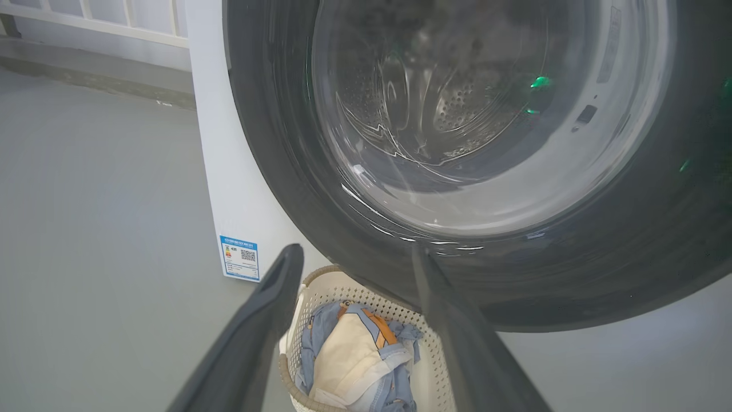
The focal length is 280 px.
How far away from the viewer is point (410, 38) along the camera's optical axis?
0.334 metres

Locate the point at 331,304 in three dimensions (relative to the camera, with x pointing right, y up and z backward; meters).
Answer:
(-0.059, -0.181, -0.491)

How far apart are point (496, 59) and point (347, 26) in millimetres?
180

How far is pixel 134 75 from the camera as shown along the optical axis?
3.421ft

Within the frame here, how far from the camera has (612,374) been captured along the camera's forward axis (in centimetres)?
56.3

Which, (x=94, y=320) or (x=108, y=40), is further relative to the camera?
(x=108, y=40)

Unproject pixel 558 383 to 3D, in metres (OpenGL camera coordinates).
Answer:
(0.365, -0.349, -0.524)

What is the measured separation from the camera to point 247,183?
0.408 m

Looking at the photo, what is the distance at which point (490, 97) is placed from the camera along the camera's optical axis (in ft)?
1.185

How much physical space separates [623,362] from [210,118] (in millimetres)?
916

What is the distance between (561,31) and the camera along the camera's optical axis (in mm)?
296

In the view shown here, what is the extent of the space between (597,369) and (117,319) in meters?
0.908

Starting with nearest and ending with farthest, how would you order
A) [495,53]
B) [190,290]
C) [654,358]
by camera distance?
[495,53]
[190,290]
[654,358]

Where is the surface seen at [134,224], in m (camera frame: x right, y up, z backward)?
(-0.507, -0.052, -0.606)

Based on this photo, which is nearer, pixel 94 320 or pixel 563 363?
pixel 94 320

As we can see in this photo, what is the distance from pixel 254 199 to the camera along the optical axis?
1.393 feet

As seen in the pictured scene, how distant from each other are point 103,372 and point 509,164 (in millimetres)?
648

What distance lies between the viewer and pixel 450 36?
1.077ft

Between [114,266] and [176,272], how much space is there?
0.367 ft

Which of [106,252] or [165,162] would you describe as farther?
[165,162]

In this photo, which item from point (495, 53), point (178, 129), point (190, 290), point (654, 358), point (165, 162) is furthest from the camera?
point (178, 129)

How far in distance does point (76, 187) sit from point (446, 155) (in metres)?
0.842

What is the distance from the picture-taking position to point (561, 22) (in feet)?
0.950
